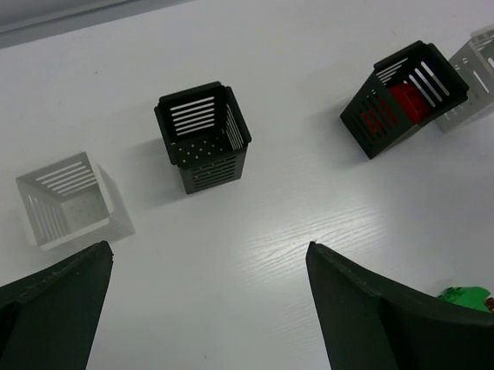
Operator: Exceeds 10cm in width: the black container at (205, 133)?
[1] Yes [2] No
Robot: 2
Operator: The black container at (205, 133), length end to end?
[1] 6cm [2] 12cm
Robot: 2
